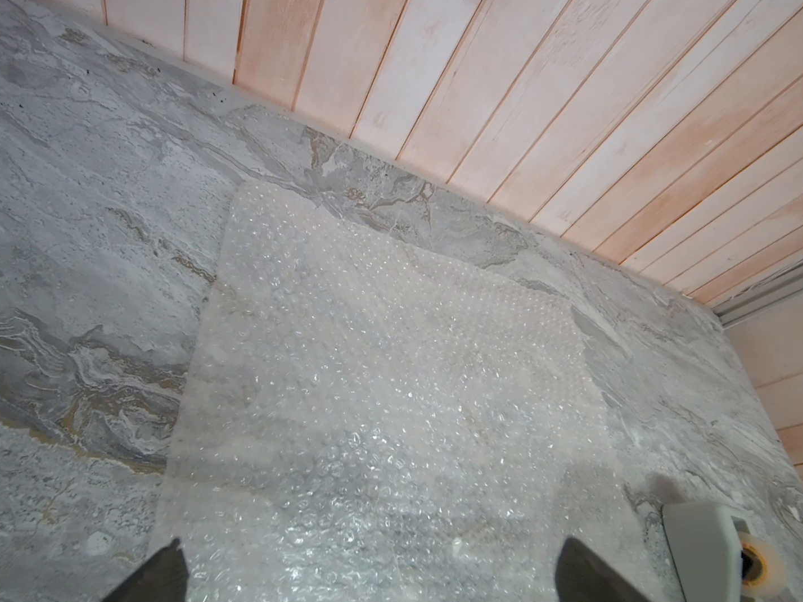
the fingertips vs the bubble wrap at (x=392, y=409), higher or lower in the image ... Lower.
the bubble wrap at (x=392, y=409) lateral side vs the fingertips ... Right.
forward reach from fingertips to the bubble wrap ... 0.171 m.
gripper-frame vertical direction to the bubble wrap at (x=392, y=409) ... Down.
